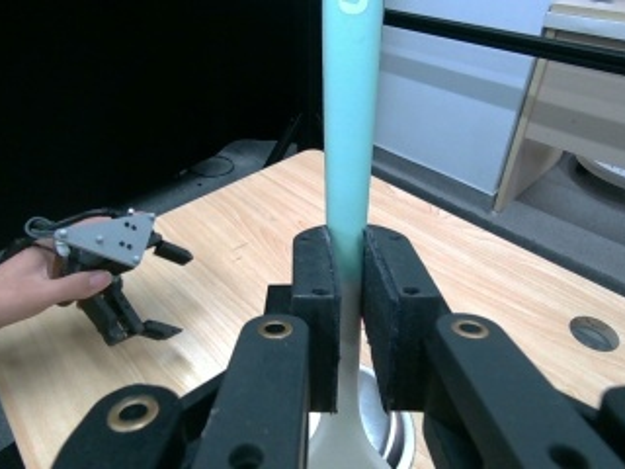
I want to know how far the point at [143, 274] is from the camera. Tell me briefly.

Looks like 56.1 cm.

Along the viewing direction, how far away is the spatula handle located at [350, 118]? Tell me briefly.

Roughly 8.6 cm from the viewpoint.

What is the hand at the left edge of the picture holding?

It is holding a black and grey mechanical gripper.

Okay, the point at [65, 59] versus the point at [315, 65]: which one's closer to the camera? Tell me briefly.

The point at [65, 59] sits closer.

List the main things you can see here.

Utensil, two grippers, hand, wooden table, round metal object, cabinet

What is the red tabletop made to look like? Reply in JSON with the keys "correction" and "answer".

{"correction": "The tabletop is light brown, not red.", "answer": "wood"}

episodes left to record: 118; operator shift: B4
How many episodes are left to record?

118 episodes

